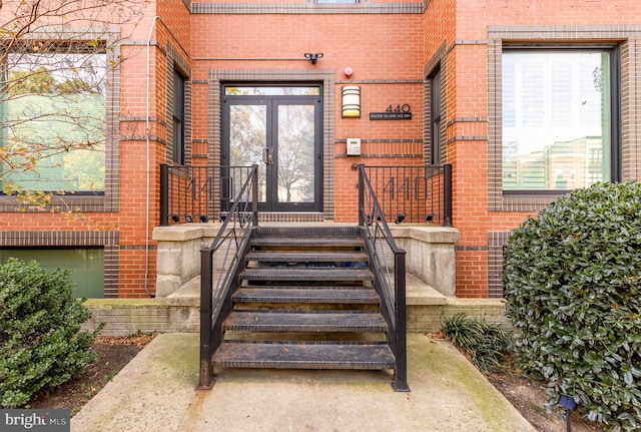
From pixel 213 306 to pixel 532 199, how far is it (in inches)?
173

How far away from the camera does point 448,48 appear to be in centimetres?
460

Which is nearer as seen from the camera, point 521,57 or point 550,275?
point 550,275

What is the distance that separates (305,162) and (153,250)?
3.10 m

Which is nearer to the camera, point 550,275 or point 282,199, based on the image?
point 550,275

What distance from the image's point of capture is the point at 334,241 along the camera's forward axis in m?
4.07

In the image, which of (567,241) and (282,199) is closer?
(567,241)

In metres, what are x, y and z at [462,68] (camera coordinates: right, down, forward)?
(2.00, -2.08, 4.36)

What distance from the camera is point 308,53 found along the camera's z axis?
5.82m

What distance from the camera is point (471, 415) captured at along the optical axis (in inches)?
89.9

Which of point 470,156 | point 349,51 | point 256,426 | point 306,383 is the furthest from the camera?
point 349,51

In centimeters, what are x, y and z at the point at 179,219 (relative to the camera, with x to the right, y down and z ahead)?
(-220, 5, 483)

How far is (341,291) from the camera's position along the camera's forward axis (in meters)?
3.45

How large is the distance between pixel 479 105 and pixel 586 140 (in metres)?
1.79

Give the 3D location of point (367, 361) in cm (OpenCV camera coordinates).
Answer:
(40, 124, 264)

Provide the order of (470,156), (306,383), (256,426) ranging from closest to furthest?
(256,426), (306,383), (470,156)

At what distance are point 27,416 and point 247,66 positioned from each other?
5.65 meters

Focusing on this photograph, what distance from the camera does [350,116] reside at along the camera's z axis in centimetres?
582

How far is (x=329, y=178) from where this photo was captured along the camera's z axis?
19.4 feet

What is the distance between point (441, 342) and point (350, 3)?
6125 mm

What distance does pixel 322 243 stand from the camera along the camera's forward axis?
403 cm

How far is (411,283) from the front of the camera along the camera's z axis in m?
4.05

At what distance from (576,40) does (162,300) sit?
21.7 feet
